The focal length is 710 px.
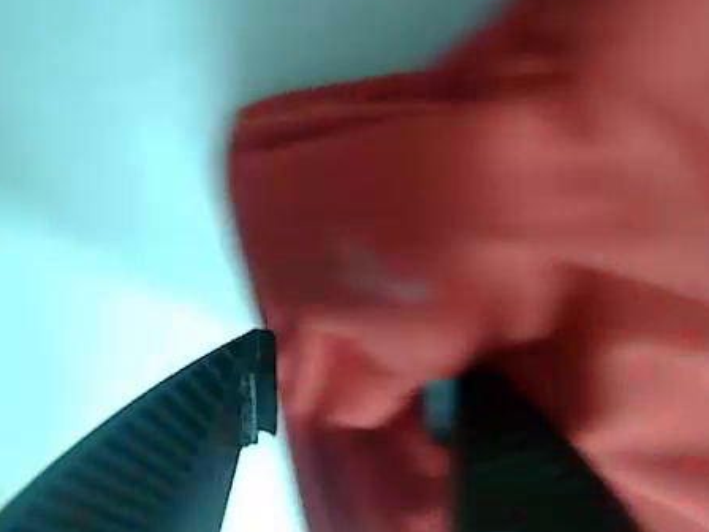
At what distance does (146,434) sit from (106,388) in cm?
3.3

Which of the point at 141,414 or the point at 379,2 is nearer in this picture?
the point at 379,2

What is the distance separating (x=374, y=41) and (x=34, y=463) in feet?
0.39

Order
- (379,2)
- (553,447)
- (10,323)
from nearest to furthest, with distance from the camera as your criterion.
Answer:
(379,2), (553,447), (10,323)

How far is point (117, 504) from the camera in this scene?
0.09 meters

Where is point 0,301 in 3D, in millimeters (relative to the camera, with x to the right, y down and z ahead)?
(-62, 6, 123)

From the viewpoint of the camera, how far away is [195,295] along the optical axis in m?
0.12

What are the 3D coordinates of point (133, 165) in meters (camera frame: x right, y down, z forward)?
(-0.032, -0.014, 0.100)

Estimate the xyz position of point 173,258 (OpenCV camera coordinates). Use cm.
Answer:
(-2.9, -0.1, 11.1)

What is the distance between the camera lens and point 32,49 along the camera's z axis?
3.62 inches

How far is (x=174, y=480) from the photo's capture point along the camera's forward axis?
9.5 cm

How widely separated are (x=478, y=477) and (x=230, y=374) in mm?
43

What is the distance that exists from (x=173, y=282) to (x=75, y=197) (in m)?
0.02

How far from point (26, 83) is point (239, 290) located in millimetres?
43

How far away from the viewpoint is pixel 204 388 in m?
0.11

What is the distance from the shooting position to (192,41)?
8.7 cm

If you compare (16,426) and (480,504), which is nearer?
(480,504)

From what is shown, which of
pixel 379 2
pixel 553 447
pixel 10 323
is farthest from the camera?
pixel 10 323

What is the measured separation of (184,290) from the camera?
0.12m

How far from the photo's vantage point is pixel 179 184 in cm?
10.1

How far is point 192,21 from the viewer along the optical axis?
0.281ft

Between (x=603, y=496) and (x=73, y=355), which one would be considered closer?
(x=603, y=496)

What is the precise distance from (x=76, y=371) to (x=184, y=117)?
60mm
